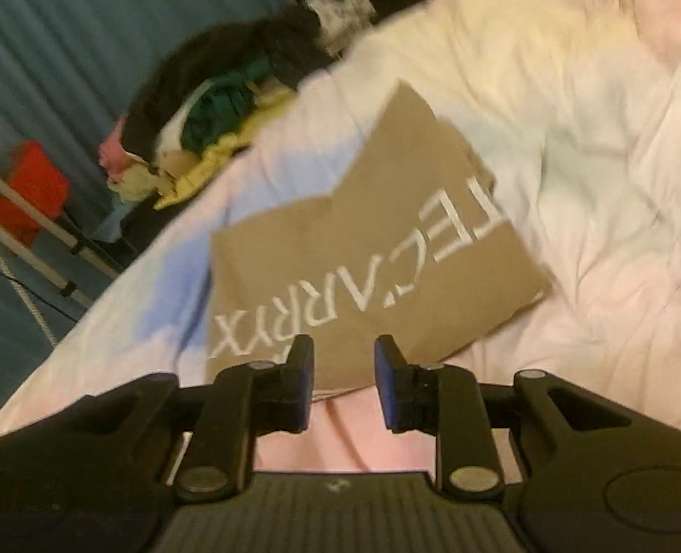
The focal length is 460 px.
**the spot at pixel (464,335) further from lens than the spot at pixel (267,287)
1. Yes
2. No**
2

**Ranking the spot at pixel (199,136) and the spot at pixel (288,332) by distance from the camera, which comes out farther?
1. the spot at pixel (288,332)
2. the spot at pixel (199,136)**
2

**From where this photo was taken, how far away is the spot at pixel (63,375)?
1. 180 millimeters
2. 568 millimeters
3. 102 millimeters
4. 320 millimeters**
2

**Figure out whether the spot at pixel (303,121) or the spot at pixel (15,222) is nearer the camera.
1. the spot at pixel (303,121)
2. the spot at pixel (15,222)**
1

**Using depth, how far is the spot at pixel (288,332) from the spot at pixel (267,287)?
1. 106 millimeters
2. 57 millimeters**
2

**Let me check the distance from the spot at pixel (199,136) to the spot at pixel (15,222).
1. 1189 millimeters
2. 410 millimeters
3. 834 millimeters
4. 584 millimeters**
4

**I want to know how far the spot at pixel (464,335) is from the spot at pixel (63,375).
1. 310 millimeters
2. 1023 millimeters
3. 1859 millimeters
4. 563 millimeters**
4

